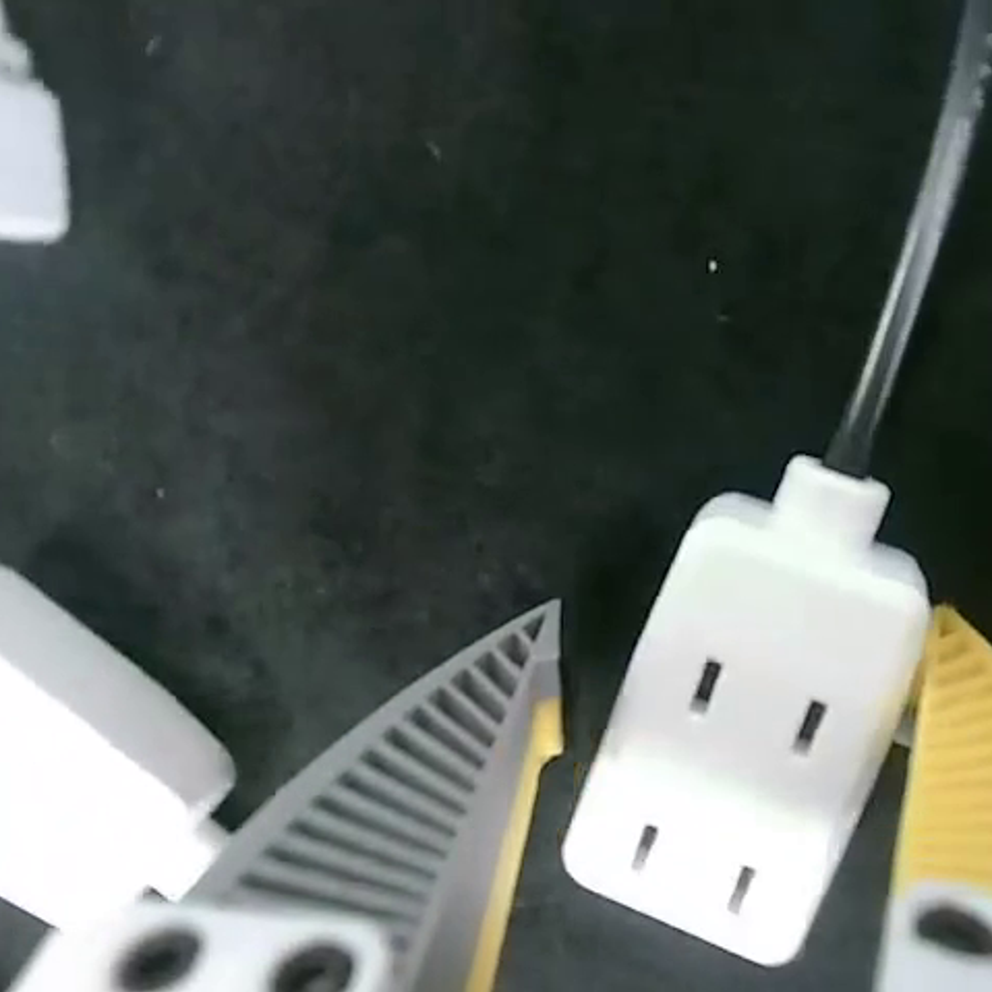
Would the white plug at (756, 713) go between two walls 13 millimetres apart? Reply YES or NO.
NO
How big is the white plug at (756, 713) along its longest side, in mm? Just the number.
54
